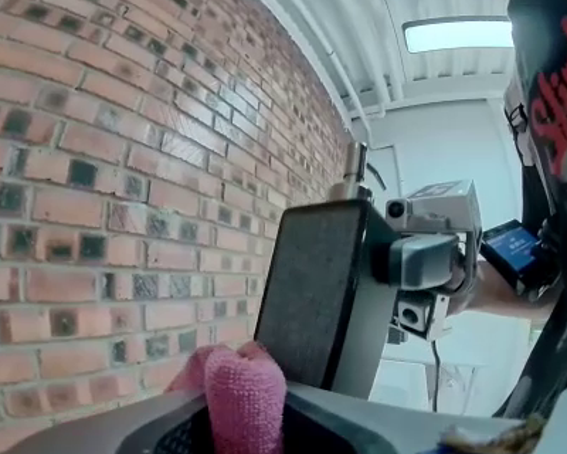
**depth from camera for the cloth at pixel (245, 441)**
5.1 cm.

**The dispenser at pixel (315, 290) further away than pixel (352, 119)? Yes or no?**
no

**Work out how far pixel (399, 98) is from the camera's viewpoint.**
I'd say 162.3 cm.

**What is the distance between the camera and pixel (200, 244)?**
Looks like 46.8 cm.

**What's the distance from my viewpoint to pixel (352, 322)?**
8.7 cm from the camera.

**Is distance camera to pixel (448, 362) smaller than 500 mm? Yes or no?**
no

